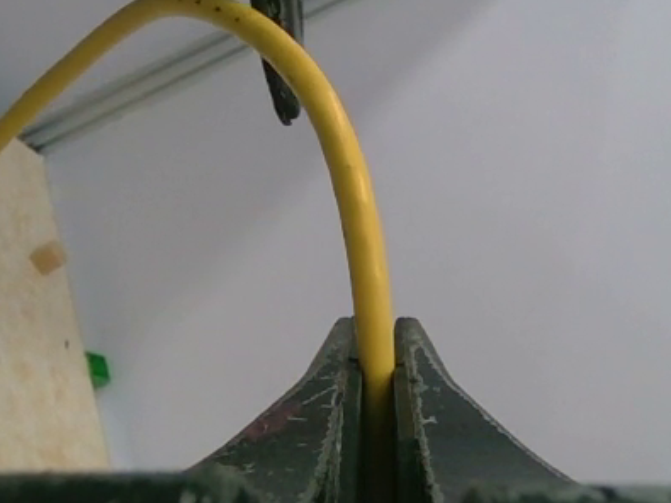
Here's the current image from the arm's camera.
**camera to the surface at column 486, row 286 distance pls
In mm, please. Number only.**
774

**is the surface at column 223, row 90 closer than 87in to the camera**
yes

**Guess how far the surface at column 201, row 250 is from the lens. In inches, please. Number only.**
34.7

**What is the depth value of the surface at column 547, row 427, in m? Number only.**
0.706

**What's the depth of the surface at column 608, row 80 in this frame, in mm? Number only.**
820

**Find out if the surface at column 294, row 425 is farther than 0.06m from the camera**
yes

